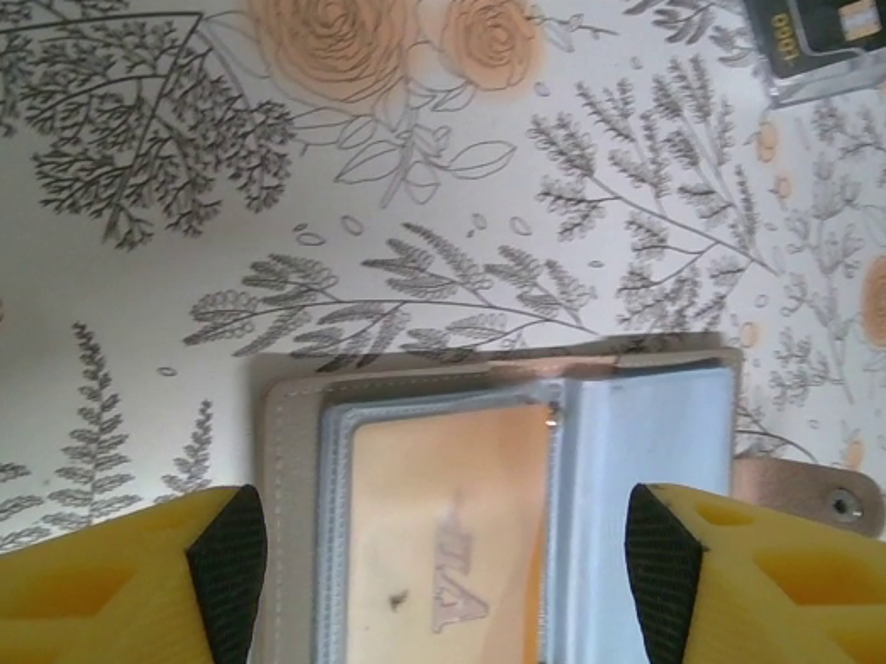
**Question:** In standard image pixel coordinates, would the check x(the beige card at (443, 544)) < x(the snap at (846, 502)) pass?
**Answer:** yes

**Question:** To keep a tool well away from the beige card at (443, 544), on which side of the snap at (846, 502) should it wait, right or left in the image?
**Answer:** right

